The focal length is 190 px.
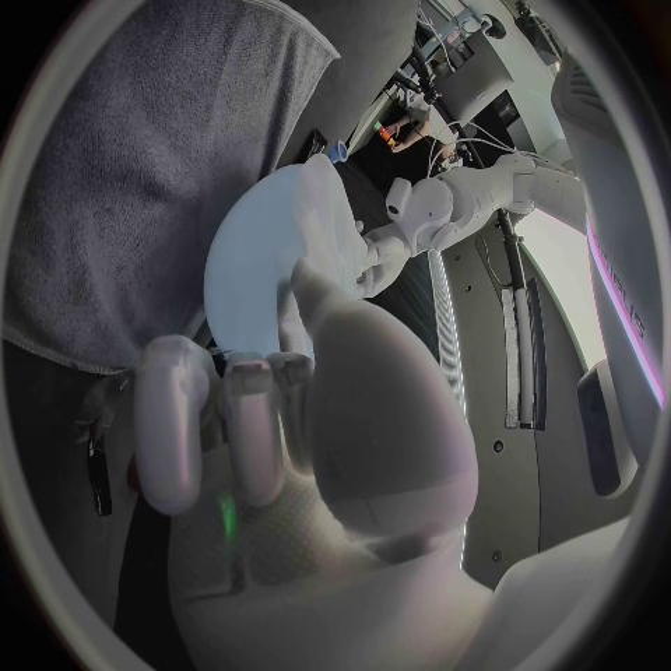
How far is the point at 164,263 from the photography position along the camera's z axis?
10.7 centimetres

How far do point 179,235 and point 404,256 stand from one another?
30.5 centimetres

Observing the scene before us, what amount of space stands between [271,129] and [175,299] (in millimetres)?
160

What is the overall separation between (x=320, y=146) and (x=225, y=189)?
8.70 inches

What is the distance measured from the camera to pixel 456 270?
1.982 meters

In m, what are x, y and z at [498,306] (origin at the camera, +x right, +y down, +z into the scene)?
(1.604, -0.223, 1.363)

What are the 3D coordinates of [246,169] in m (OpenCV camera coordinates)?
(-0.080, -0.128, 0.144)

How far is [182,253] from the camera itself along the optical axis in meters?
0.124

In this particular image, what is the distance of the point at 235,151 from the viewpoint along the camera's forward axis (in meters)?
0.112

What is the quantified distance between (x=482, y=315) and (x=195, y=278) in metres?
2.108

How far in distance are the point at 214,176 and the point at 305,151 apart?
8.24 inches

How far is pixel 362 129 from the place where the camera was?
1035 mm

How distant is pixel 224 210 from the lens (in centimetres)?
15.2

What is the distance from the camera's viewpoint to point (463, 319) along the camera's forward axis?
166.8 cm

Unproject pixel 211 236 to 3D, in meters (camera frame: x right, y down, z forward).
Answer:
(-0.118, -0.080, 0.158)

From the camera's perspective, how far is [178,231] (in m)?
0.105

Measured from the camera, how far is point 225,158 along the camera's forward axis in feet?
0.353
